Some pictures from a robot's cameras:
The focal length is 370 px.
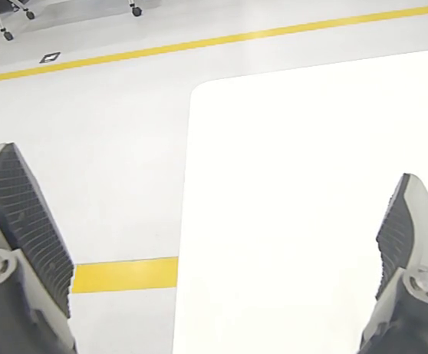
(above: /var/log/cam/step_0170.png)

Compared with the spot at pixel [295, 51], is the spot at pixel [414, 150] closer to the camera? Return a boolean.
True
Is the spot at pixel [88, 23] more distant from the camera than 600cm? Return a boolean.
False
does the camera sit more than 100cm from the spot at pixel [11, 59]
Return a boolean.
True
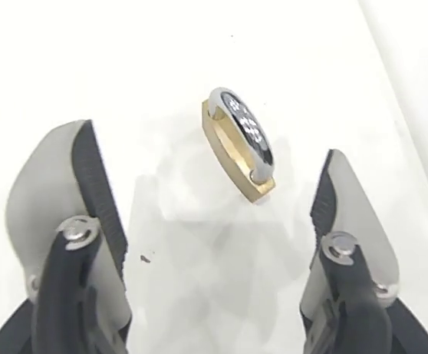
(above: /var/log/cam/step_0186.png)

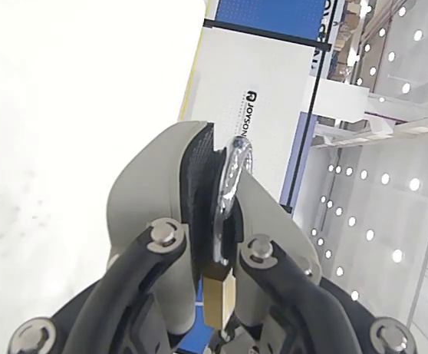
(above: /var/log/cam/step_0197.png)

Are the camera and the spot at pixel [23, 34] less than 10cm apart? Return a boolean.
False
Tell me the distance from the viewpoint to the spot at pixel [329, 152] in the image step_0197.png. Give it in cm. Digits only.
732
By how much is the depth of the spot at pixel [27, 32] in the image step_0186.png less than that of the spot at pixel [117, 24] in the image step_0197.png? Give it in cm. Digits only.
19
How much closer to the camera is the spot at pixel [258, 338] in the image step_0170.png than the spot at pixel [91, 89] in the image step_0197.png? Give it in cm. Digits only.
8
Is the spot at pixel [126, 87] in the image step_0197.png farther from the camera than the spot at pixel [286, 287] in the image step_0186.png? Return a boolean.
True
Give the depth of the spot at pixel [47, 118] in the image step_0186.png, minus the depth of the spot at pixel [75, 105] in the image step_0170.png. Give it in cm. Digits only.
-174
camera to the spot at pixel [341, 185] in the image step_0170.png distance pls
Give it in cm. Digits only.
35
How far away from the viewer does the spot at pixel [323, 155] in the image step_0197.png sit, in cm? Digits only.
734
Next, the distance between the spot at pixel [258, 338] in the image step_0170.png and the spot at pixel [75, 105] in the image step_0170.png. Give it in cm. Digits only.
187
